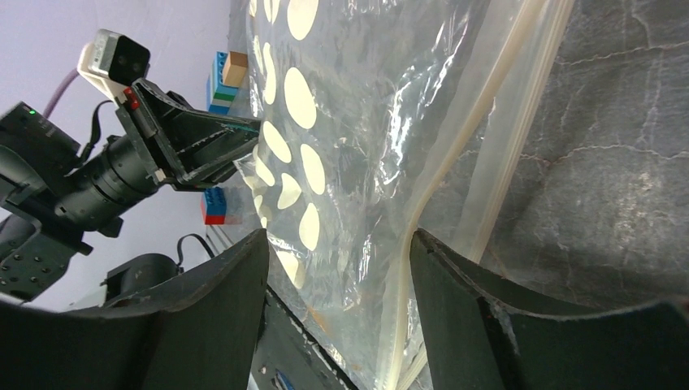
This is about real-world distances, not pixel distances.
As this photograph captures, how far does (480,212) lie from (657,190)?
0.06 m

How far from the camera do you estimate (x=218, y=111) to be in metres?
0.60

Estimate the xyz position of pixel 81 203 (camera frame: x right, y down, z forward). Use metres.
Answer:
(-0.236, 0.007, 0.315)

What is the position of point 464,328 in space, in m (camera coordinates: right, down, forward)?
(0.029, 0.031, 0.083)

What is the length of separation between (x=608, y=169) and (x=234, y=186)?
19.99 inches

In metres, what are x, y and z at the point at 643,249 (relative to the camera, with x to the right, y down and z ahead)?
(0.088, 0.016, 0.102)

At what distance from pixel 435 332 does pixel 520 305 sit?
4.3cm

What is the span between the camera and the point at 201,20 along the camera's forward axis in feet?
2.20

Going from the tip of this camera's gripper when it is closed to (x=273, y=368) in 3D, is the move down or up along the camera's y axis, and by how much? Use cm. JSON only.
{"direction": "down", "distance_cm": 15.9}

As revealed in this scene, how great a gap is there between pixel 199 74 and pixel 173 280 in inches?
27.11

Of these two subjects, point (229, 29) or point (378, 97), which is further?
point (229, 29)

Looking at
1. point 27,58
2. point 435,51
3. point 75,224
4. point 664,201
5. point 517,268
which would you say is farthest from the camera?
point 27,58

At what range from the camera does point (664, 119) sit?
0.10 m

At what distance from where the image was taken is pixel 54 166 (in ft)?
0.99

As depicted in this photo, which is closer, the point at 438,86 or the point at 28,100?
the point at 438,86

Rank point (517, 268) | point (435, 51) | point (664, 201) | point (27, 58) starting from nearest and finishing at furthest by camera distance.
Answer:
point (664, 201) < point (517, 268) < point (435, 51) < point (27, 58)

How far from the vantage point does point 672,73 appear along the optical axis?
98mm

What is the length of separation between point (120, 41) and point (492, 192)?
1.073 ft

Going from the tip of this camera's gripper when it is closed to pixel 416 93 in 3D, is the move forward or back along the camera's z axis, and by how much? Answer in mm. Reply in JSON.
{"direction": "forward", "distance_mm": 20}

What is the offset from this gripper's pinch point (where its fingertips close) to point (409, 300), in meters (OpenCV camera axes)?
(0.035, 0.035, 0.026)

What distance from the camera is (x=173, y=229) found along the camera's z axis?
713 millimetres

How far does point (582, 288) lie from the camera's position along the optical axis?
0.381 feet

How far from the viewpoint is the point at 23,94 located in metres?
0.56

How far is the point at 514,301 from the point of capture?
0.07m

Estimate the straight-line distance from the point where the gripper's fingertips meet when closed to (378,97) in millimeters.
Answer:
77

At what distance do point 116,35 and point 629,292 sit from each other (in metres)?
0.38

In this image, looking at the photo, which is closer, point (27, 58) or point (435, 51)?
point (435, 51)
